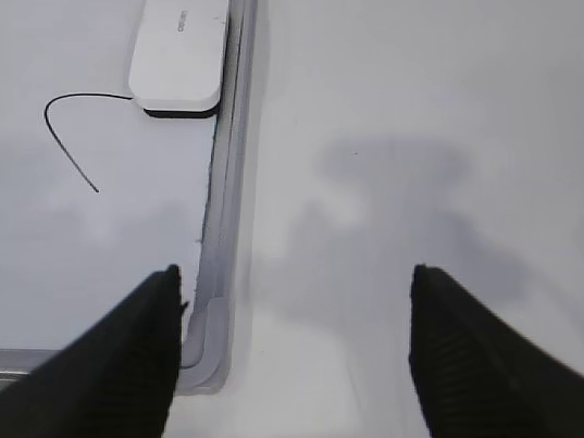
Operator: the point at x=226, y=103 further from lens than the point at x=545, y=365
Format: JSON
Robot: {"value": true}
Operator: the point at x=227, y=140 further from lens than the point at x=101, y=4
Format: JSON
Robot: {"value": false}
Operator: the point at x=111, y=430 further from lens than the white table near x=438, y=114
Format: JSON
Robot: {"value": false}
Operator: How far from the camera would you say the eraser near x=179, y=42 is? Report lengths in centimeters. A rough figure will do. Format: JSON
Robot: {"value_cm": 37}
